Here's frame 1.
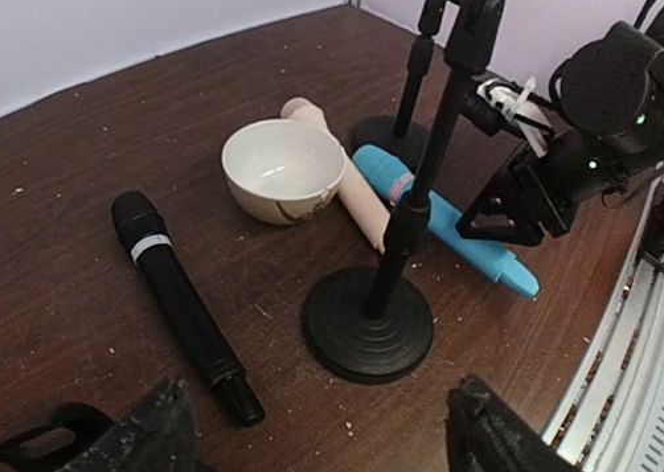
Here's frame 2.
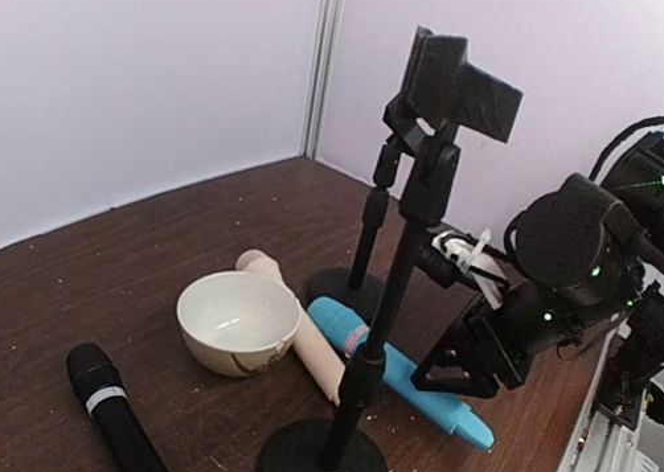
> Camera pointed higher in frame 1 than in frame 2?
No.
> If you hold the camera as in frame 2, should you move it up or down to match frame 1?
Down.
